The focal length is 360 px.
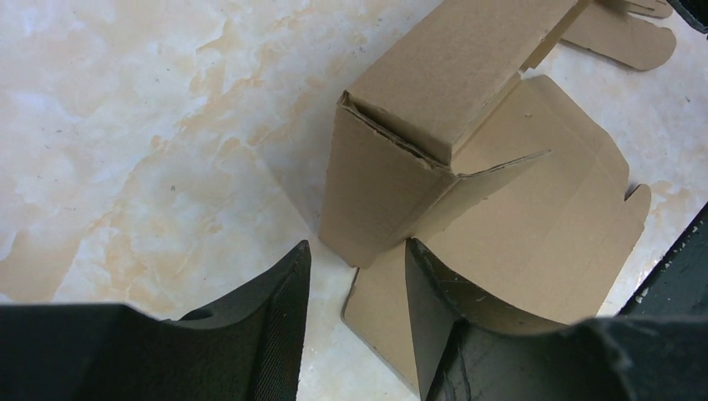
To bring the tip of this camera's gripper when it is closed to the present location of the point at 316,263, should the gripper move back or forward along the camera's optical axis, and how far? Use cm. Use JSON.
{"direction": "forward", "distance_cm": 5.4}

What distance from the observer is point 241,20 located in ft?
0.690

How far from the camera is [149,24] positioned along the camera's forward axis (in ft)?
0.633

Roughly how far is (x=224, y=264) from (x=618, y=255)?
291mm

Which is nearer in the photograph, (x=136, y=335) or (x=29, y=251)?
(x=136, y=335)

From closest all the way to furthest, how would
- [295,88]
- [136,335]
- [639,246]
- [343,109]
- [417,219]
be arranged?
[136,335] < [343,109] < [417,219] < [295,88] < [639,246]

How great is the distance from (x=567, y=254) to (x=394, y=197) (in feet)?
0.677

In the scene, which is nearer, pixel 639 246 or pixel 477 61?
pixel 477 61

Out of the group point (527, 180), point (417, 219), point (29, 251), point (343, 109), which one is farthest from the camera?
point (527, 180)

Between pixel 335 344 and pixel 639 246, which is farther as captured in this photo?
pixel 639 246

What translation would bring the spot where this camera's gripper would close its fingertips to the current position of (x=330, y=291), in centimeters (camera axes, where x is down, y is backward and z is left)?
(3.2, -5.4, 1.7)

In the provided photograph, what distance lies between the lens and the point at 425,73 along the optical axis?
0.327ft

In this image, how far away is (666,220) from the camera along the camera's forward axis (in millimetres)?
308

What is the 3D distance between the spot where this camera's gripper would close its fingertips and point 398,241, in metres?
0.017

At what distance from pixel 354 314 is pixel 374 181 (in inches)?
4.45

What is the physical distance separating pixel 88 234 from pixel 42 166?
0.125ft

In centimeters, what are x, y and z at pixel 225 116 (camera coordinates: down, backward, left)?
(-4.6, -19.9, 7.5)

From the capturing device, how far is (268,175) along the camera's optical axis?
202 millimetres

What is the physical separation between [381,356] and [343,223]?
0.093 metres

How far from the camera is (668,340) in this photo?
3.2 centimetres

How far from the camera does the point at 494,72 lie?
100 mm

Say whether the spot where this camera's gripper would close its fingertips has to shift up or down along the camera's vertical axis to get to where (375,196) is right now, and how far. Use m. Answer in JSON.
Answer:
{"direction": "up", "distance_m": 0.021}

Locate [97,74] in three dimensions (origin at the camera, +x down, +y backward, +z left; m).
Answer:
(-0.064, -0.181, 0.133)

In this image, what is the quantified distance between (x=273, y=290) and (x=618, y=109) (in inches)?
13.57

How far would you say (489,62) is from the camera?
10.2 centimetres

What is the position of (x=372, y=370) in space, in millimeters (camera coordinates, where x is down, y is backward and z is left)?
(97, -205, -7)

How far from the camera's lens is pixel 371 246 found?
167 millimetres
